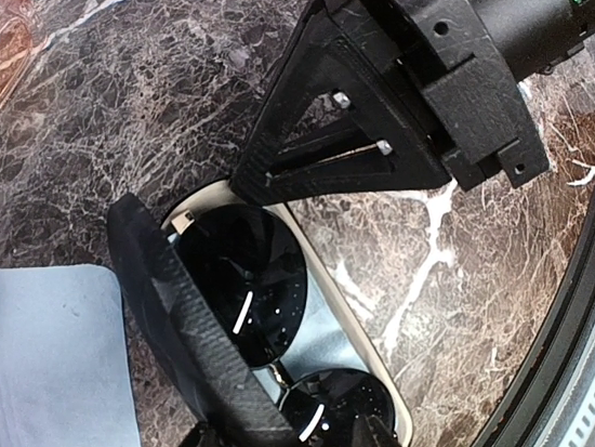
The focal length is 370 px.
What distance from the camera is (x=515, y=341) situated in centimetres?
19.5

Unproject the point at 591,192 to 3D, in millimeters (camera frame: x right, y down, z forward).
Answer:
(235, -27, 232)

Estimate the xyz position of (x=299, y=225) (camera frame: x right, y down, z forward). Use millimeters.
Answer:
(1, 1, 174)

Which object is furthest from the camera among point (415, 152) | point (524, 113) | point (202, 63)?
point (202, 63)

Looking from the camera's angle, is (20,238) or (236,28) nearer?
(20,238)

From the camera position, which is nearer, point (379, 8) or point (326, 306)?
point (379, 8)

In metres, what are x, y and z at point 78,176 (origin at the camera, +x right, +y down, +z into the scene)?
(-0.102, -0.023, 0.153)

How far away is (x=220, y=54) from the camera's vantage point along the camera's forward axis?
0.582 feet

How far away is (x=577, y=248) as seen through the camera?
0.219 meters

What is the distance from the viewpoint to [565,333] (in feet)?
0.677

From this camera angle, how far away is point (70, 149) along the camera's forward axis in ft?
0.503

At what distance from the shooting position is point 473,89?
73 millimetres

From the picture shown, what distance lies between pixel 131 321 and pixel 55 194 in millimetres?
71

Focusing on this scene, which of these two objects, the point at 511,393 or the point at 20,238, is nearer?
the point at 20,238

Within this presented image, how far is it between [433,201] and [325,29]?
13.0 centimetres

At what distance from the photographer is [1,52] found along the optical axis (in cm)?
14.9

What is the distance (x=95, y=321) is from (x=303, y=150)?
4.64 inches

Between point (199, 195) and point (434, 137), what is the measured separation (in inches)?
3.93

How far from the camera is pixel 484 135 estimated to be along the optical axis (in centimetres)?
8.1

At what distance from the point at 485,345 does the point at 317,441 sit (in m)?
0.118

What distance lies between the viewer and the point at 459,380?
0.182m

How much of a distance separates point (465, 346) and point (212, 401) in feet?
0.519

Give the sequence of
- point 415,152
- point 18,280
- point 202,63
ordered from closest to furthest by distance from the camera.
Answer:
point 415,152
point 18,280
point 202,63
